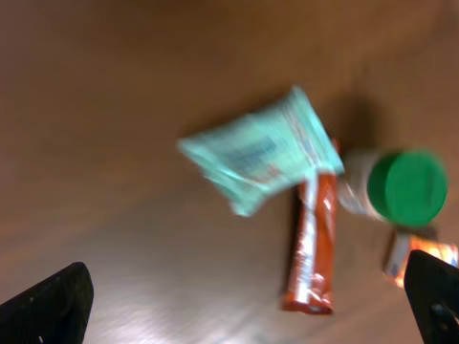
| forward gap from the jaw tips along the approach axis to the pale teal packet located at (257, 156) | 19.3 centimeters |
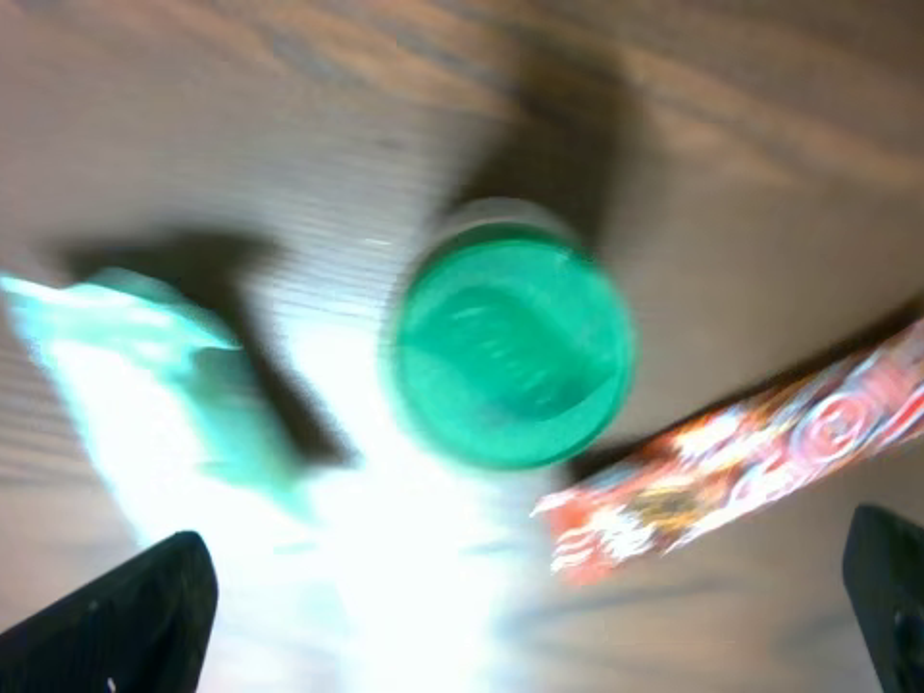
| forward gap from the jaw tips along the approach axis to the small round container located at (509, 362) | 6.5 centimeters |
